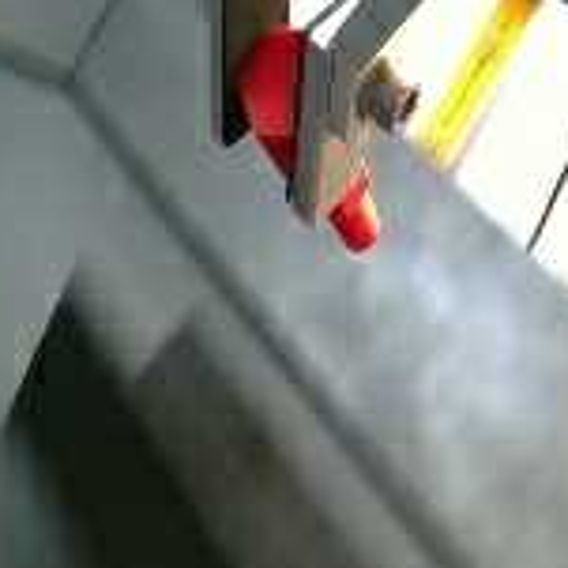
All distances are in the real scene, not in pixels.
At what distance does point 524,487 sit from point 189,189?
28.2 centimetres

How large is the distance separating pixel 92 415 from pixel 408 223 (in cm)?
32.6

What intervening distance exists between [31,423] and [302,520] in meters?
0.102

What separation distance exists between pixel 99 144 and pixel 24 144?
98 mm

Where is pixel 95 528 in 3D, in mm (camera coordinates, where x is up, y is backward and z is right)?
(-57, -179, -58)

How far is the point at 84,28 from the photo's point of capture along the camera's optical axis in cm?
50.8

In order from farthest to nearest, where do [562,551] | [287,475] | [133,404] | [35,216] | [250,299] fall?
[250,299] → [562,551] → [35,216] → [287,475] → [133,404]

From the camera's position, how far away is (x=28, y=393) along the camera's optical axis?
0.632ft

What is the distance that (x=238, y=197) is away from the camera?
0.459 meters

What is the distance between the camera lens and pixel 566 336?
1.399 ft

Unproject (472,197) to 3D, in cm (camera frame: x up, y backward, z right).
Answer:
(5.1, -47.4, 14.8)

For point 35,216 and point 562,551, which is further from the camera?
point 562,551

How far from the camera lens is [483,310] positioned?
431mm

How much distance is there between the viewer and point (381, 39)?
0.106 metres

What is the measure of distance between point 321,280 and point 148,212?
5.11 inches

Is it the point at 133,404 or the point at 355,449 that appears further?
the point at 355,449

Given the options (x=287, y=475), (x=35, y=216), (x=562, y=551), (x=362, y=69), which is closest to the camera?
(x=362, y=69)

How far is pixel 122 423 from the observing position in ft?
0.576

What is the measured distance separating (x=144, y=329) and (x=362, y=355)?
16.8 cm

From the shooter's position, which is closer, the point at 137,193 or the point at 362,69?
the point at 362,69

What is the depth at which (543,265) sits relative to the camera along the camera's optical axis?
45.1 cm

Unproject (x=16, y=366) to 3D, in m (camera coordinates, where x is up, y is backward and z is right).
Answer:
(-0.023, -0.212, -0.099)

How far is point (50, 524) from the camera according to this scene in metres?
0.176
